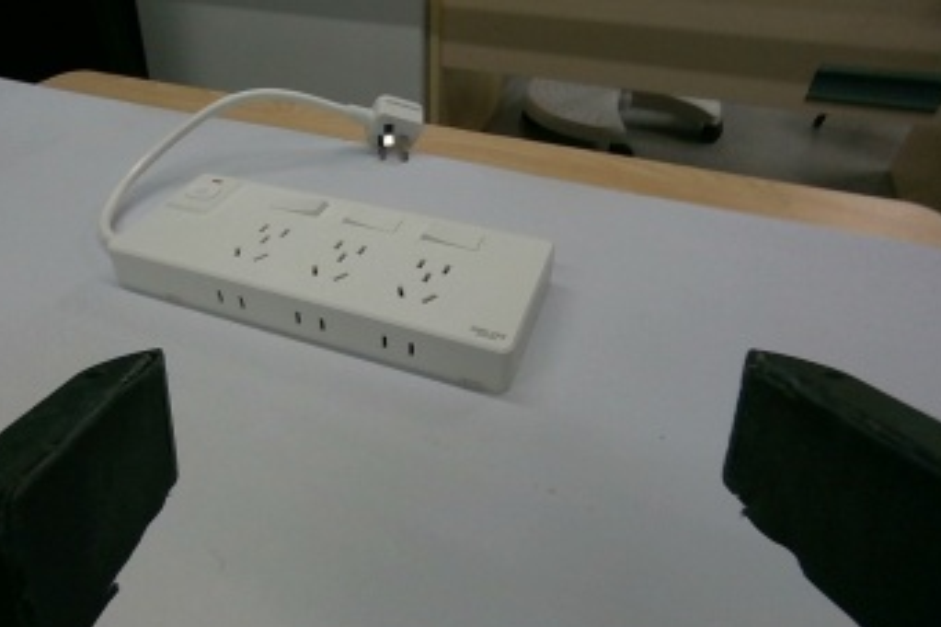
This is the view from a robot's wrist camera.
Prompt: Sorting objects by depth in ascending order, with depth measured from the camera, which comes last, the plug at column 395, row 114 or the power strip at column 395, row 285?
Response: The plug.

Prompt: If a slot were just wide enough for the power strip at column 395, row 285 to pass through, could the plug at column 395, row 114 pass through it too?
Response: Yes.

